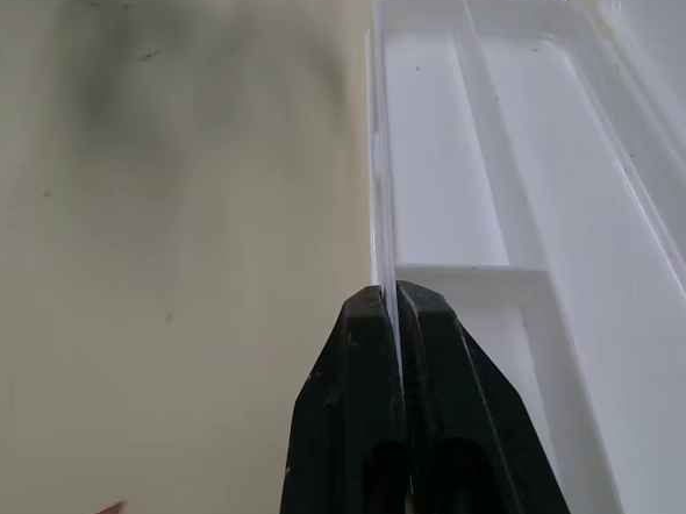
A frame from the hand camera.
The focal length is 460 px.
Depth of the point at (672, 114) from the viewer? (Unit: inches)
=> Around 6.0 in
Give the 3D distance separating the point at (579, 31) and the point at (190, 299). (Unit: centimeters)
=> Around 17.2 cm
